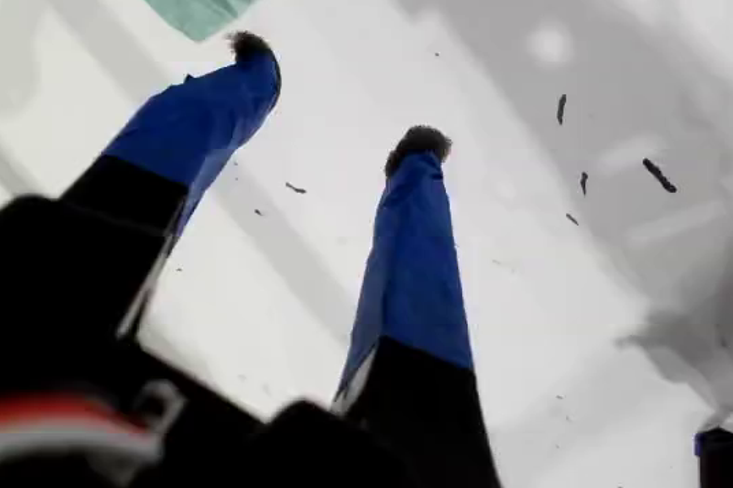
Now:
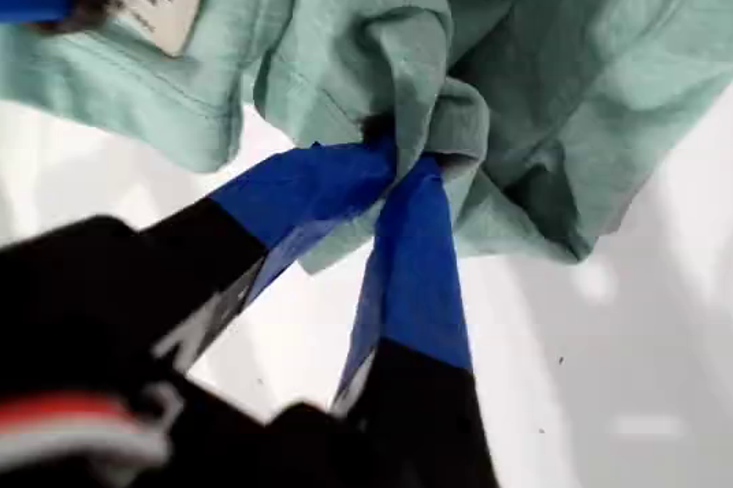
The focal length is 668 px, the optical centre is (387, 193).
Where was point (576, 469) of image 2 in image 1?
[484, 1]
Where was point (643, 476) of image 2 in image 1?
out of view
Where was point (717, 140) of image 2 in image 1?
out of view
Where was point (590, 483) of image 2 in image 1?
[500, 8]
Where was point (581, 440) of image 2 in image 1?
out of view
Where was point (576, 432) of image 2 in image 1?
out of view
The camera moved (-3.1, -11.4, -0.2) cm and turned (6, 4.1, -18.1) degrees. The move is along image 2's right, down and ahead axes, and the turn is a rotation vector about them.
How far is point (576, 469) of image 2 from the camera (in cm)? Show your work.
In image 1: (484, 1)
Lens distortion: small
With the camera's turn undone = (484, 1) rotated by (-6, -4.1, 18.1) degrees = (477, 106)
Shift in y = 106 - 469 = -363 px
Pixels from centre = 106 - 193 = -87 px
Depth = (focal length * move down - pixels from centre * move ahead) / shift = (668 * (-11.4) - (-87) * (-0.2)) / (-363) = (-7615.2 - 17.4) / (-363) = -7632.6 / (-363) = 21.0 cm
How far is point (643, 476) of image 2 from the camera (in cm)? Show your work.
In image 1: out of view, so can't triangulate
Depth ≈ 20.1 cm
